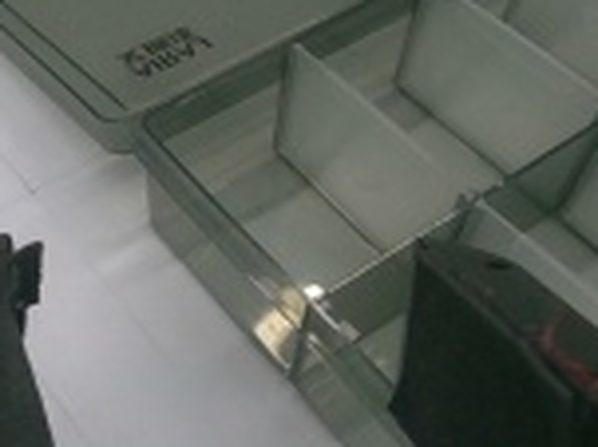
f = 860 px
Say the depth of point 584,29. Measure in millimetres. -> 284 millimetres
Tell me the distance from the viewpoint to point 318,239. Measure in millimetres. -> 244 millimetres
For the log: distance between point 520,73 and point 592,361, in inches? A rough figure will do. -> 7 inches
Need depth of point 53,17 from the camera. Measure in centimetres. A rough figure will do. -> 28 centimetres
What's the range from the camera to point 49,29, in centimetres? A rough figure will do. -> 28 centimetres
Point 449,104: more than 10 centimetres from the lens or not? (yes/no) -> yes
